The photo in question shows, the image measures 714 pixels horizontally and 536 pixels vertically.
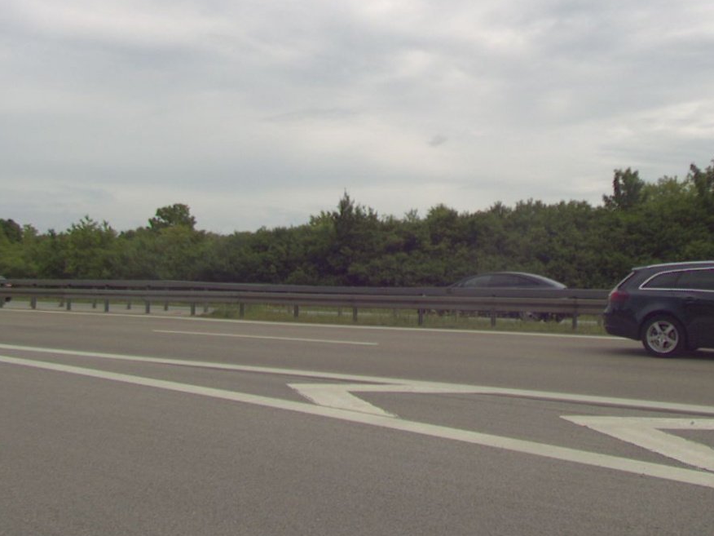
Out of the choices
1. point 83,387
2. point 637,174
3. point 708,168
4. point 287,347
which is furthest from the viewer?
point 637,174

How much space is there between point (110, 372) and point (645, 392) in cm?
692

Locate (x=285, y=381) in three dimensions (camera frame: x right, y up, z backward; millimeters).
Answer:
(-884, -1379, -10259)

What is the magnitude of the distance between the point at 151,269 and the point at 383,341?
1608 inches

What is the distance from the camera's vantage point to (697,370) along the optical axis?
10.8 meters

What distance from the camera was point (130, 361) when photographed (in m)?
12.5

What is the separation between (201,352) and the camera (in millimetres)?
14015

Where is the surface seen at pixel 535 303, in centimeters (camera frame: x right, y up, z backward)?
(299, -57, -1341)

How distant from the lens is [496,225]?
139 feet

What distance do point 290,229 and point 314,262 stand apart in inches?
235

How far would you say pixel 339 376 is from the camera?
10.5 meters

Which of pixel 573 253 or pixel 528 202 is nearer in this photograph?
pixel 573 253

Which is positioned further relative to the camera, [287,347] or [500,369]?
[287,347]

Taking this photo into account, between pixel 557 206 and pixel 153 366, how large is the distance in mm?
32389

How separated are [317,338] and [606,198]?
28.3 m

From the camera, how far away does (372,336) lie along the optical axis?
17.5 m

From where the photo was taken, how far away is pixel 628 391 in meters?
9.05

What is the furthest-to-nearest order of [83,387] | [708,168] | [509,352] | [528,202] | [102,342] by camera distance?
[528,202]
[708,168]
[102,342]
[509,352]
[83,387]

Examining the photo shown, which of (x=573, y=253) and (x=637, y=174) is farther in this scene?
(x=637, y=174)

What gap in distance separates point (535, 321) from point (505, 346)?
2.28ft

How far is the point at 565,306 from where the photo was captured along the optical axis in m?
13.2

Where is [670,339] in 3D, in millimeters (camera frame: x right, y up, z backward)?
(4751, -1053, -12167)

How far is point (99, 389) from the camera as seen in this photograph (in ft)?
32.4
